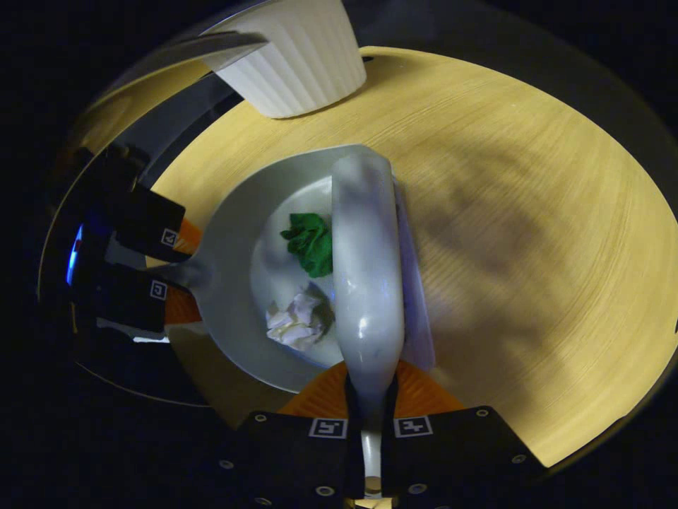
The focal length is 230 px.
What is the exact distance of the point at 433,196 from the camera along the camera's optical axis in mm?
182

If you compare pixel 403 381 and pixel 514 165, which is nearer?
pixel 403 381

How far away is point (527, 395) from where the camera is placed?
13.4 cm

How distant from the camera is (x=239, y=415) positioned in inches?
8.62

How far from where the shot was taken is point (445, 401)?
0.227 feet

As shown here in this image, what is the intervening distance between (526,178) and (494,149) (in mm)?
47

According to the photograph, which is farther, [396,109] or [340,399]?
[396,109]

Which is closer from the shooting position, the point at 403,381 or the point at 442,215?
the point at 403,381

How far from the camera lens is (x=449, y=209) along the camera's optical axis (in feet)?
0.583

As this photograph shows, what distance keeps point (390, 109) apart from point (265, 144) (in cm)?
15.2

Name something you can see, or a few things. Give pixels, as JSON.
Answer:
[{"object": "dustpan", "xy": [234, 276]}, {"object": "small broom", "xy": [367, 283]}]

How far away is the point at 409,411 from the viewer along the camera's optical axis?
6.6 cm

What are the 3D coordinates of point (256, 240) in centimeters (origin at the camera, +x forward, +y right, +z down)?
(18.9, -7.3, -1.4)

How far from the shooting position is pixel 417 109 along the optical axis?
0.632ft

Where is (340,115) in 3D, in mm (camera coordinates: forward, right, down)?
(215, -3, -181)

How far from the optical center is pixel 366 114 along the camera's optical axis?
0.681 ft

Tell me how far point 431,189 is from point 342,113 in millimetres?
148

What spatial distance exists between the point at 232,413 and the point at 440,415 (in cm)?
32.2
